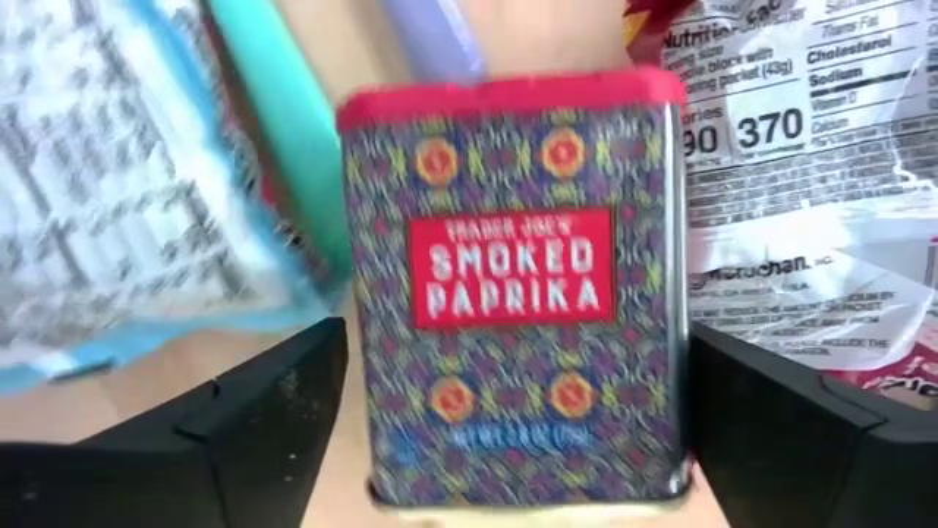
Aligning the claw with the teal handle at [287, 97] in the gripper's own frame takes 0.056 meters left and 0.052 meters up.
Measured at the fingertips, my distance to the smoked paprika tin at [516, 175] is 0.044 meters.
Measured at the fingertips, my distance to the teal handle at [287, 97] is 0.083 meters.
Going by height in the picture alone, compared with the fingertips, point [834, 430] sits lower.
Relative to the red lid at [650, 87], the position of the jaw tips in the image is lower.
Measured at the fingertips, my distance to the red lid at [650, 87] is 0.059 meters.
